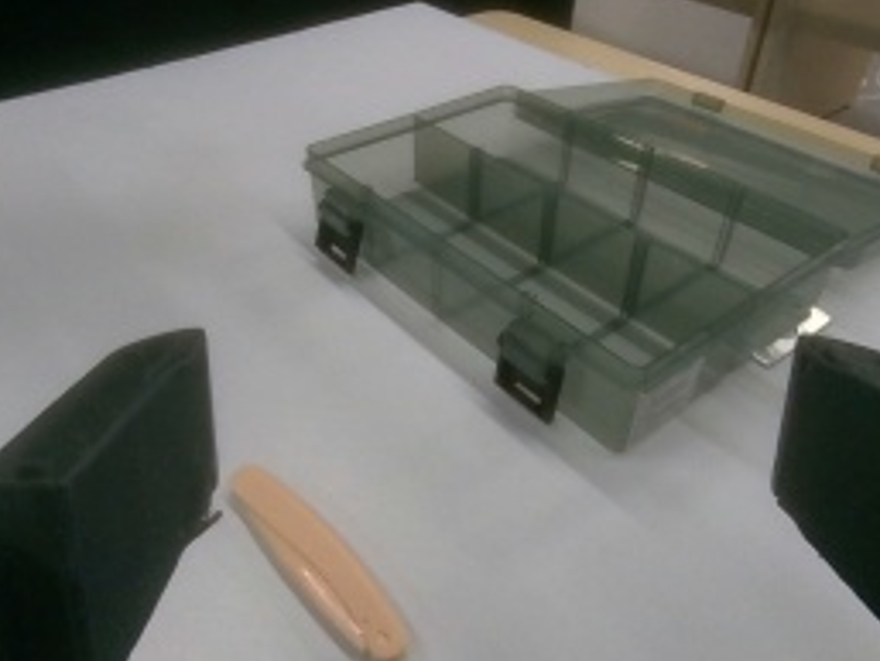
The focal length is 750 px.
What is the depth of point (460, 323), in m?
0.296
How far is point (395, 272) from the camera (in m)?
0.320
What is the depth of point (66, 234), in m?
0.361
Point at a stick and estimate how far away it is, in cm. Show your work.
Pixel: (320, 587)
Endpoints: (295, 587), (345, 546)
Span in the image = sqrt((345 - 295)^2 + (587 - 546)^2) = 65 px
True span: about 1.8 cm
Distance from the camera = focal length * true span / span in the image = 750 * 1.8 / 65 = 20.8 cm
